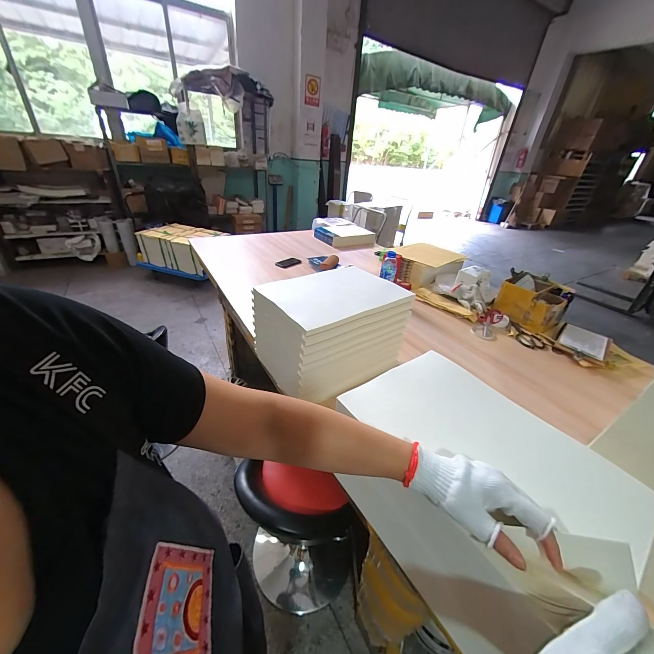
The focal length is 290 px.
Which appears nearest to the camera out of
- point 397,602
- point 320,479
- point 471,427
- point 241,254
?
point 471,427

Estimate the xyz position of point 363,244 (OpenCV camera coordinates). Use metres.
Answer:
(0.251, -0.573, 1.998)

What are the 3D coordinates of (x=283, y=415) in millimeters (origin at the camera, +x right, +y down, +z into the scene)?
(-55, 110, 356)

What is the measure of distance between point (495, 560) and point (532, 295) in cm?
106.3

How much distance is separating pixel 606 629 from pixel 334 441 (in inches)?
10.42

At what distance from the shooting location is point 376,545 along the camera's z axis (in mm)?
647

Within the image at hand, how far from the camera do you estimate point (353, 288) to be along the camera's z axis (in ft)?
2.630

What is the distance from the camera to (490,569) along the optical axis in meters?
0.314

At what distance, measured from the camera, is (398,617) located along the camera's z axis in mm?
644

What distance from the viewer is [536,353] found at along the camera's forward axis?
1020 mm

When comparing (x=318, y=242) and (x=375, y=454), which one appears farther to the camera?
(x=318, y=242)

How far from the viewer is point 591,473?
40.5cm

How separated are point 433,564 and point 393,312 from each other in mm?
533

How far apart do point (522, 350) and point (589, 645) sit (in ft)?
3.167

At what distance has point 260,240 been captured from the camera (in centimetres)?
188.8

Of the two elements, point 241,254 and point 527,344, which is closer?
point 527,344

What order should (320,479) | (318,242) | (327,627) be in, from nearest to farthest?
(320,479), (327,627), (318,242)

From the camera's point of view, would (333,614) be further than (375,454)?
Yes

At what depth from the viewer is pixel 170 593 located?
8.95 inches

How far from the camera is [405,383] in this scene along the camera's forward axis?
0.535m

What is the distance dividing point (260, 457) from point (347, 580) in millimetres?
1069

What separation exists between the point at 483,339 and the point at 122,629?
1153 mm

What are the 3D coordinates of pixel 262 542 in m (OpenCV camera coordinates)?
(-0.301, 1.011, 1.348)
